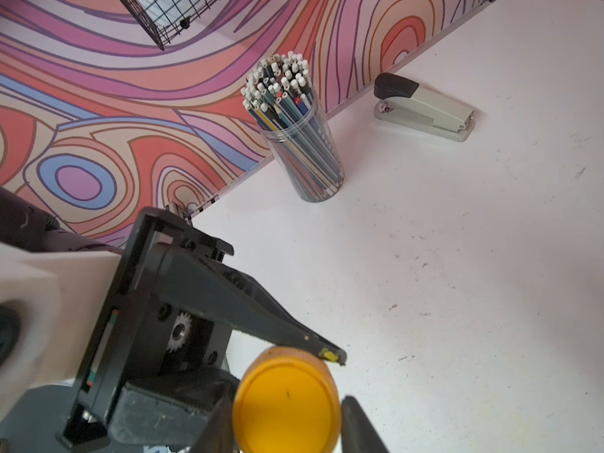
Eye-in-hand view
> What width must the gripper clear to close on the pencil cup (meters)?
0.078 m
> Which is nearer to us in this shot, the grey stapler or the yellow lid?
the yellow lid
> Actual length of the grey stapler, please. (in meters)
0.146 m
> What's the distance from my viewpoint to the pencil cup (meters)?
0.387 m
